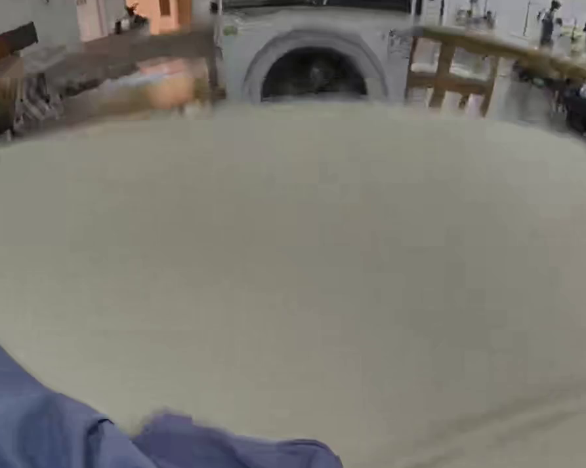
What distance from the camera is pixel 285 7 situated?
1042mm

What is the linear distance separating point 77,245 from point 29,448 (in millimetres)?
331

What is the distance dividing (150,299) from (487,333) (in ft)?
1.016

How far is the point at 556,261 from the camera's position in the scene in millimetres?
379

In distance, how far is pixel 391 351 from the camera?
27.3 cm

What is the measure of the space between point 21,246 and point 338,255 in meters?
0.441

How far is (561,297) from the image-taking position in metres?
0.322

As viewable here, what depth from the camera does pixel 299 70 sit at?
1.162 meters

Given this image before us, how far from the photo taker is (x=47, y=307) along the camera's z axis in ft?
1.103

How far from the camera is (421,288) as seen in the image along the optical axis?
336 mm

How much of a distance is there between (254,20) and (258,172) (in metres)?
0.764

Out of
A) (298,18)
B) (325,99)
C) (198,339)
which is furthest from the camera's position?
(325,99)

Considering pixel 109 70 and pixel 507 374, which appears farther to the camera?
pixel 109 70

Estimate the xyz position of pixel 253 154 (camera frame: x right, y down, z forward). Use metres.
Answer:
(-0.069, -0.142, 0.658)

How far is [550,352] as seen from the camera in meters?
0.262

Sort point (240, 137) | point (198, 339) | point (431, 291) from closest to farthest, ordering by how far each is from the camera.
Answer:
point (198, 339) < point (431, 291) < point (240, 137)

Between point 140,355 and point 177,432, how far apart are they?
0.138m

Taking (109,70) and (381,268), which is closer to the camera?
(381,268)

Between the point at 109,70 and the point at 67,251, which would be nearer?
the point at 67,251

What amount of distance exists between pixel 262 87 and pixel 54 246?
3.040 ft

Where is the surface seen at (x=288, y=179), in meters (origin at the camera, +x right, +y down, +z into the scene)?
(-0.007, -0.080, 0.550)

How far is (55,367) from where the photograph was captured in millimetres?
268

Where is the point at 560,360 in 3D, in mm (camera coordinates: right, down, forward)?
(232, 97, 253)
